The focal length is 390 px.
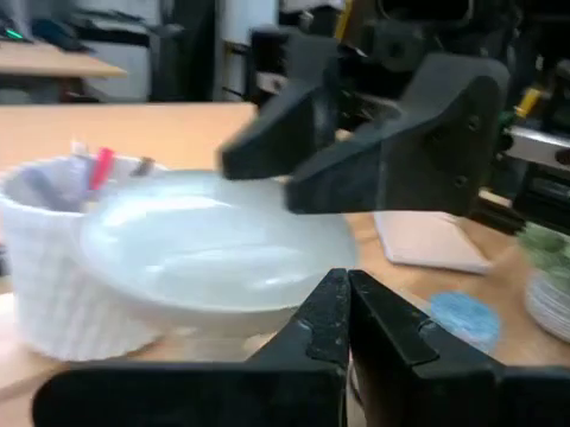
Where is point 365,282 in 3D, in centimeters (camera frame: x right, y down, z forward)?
(1.9, 1.7, 9.1)

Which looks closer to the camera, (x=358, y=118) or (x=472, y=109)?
(x=472, y=109)

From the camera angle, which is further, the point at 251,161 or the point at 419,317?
the point at 251,161

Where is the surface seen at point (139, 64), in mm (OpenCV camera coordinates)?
(-1254, -1289, 3375)

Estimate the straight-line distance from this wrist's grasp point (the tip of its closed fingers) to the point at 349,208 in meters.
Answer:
0.030

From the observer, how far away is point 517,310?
40.4 centimetres

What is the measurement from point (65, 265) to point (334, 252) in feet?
0.612

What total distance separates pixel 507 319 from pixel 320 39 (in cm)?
36.0

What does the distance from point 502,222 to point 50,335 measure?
2.032ft

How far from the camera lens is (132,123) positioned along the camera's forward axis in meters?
0.965

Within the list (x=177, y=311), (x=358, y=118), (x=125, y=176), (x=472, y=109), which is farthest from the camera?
(x=125, y=176)

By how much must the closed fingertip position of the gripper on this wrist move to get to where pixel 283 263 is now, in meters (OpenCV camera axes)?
(-0.015, -0.003, 0.019)

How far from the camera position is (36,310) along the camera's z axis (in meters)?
0.260

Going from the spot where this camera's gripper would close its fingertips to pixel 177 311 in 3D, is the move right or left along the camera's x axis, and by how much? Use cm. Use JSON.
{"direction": "left", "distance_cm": 4.3}

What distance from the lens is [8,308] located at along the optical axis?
12.88 inches

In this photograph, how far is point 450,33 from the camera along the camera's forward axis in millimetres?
154

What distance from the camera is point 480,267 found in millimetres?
467

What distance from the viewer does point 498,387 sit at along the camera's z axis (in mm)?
33

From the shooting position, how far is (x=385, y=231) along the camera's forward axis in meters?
0.533

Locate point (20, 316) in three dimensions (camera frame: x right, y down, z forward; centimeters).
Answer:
(-18.4, 7.1, 27.2)

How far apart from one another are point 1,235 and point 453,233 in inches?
20.61

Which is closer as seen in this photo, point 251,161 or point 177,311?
point 177,311

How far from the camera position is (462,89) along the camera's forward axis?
123 millimetres

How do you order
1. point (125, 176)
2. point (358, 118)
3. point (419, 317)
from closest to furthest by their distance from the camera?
point (419, 317) → point (358, 118) → point (125, 176)

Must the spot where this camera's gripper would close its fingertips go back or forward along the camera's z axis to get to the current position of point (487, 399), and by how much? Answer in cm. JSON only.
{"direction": "back", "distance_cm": 7.4}

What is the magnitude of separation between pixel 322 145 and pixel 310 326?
0.383ft

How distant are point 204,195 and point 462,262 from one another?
423 millimetres
